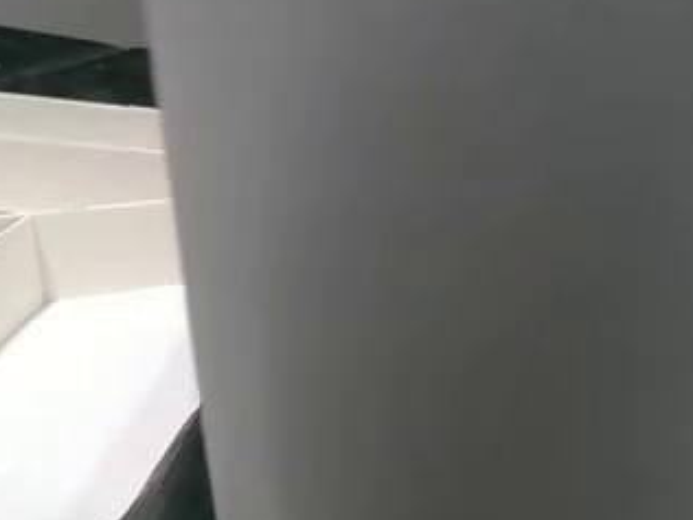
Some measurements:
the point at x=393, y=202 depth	0.043 meters
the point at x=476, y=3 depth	0.039 meters
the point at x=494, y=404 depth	0.046 meters
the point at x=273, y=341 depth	0.051 meters
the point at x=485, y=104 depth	0.040 meters
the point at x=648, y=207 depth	0.041 meters
